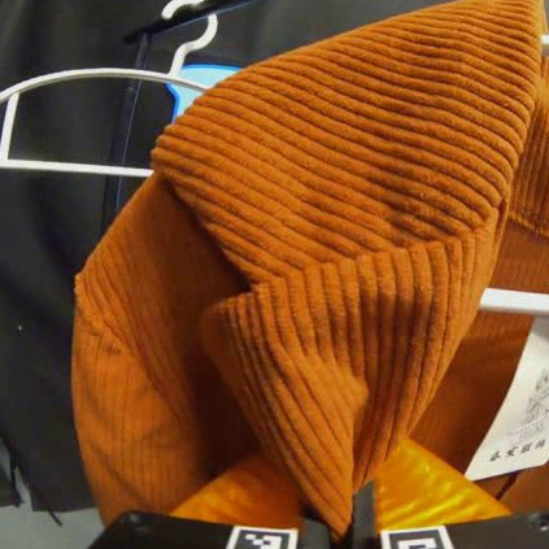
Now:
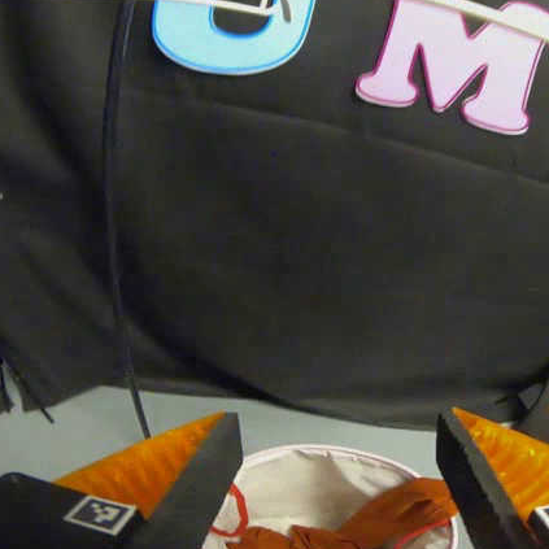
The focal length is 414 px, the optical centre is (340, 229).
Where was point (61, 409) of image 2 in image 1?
[70, 516]
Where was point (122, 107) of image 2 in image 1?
hidden
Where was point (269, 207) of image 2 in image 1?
hidden
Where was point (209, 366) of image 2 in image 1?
hidden
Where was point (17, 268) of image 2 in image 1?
[32, 391]
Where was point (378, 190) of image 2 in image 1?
hidden
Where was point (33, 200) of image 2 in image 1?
[49, 332]
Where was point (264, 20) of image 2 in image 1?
hidden
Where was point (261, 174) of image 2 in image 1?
hidden
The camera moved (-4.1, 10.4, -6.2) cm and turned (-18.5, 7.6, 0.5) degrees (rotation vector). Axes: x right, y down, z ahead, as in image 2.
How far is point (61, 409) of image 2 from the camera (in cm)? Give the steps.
Same point in image 1: (70, 516)
Lens distortion: too large to triangulate
Estimated depth ≈ 93.2 cm
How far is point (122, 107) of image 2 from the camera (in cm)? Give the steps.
Same point in image 1: hidden, so can't triangulate
Estimated depth ≈ 66.0 cm
